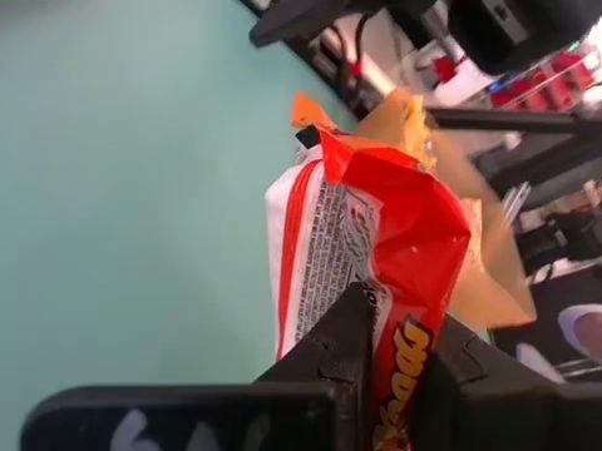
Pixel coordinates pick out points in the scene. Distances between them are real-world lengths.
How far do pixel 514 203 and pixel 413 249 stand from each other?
541 mm

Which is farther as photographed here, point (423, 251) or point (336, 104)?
point (336, 104)

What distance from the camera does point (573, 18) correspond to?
127 millimetres

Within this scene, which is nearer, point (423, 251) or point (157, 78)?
point (423, 251)

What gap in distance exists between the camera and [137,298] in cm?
19.7

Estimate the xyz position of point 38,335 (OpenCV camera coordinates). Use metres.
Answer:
(-0.100, 0.042, 0.164)

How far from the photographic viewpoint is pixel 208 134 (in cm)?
27.5

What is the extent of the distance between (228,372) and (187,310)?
0.128 feet

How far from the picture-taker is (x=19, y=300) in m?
0.165

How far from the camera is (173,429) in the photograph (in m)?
0.037

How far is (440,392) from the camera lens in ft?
0.196

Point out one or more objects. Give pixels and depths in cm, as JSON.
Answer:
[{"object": "wrapper", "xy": [408, 282], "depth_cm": 7.2}]

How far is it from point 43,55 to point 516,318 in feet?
1.468

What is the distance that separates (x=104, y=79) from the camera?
0.233 metres

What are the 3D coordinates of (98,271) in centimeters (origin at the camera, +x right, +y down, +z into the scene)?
(-8.9, 2.0, 19.0)

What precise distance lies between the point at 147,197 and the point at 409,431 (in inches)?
7.32

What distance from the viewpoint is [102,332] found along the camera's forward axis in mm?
180

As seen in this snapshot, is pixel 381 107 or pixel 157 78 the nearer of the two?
pixel 157 78
